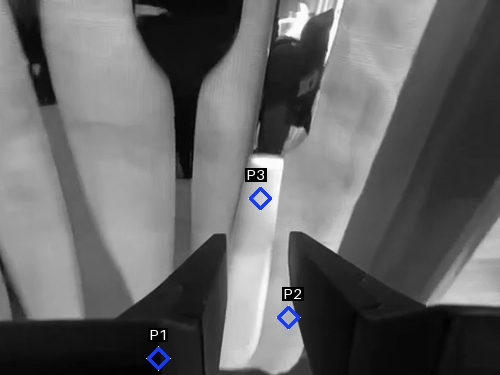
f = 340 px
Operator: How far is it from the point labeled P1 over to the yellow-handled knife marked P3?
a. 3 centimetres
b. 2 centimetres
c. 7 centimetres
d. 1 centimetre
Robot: c. 7 centimetres
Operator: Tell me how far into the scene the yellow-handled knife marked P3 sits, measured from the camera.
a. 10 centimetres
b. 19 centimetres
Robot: a. 10 centimetres
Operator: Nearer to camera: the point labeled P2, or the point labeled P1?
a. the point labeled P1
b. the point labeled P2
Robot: a. the point labeled P1
